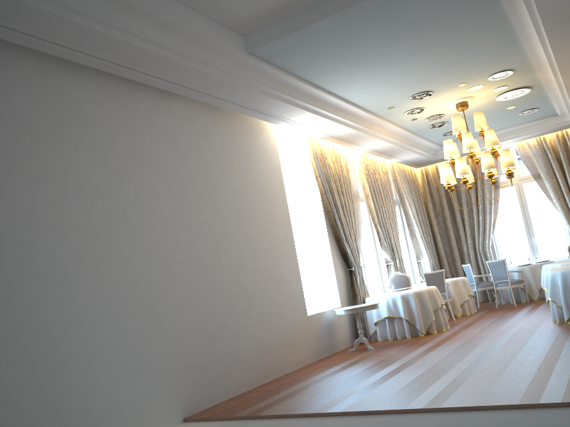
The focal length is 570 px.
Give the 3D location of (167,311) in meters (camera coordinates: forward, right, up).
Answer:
(6.76, -1.41, -1.17)

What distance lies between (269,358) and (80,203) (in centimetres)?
384

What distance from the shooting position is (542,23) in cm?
738

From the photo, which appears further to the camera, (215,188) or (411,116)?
(411,116)

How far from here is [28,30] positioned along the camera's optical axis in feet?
17.2

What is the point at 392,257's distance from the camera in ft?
44.1

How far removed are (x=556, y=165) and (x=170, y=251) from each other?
11637 millimetres

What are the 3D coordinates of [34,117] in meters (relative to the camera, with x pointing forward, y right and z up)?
(5.71, -2.55, 0.98)

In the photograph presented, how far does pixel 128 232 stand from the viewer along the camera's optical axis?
6.49 m

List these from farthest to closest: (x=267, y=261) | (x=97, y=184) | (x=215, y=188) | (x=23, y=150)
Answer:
1. (x=267, y=261)
2. (x=215, y=188)
3. (x=97, y=184)
4. (x=23, y=150)

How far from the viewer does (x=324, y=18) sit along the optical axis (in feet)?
22.0

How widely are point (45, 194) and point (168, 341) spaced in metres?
2.25

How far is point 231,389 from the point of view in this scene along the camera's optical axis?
24.5 feet

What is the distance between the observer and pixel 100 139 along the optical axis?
643 cm

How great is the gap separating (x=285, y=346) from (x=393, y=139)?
5.84m

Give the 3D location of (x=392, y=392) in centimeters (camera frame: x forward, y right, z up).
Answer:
(609, 114, -192)

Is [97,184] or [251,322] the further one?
[251,322]

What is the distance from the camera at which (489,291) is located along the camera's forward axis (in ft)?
51.0

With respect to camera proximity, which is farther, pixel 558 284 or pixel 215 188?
pixel 558 284

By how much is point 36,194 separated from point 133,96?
2.08 meters

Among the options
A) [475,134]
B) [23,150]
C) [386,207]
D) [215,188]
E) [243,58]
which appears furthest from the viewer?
[475,134]

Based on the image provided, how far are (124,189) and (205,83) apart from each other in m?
1.81

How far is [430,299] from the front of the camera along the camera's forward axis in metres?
10.8
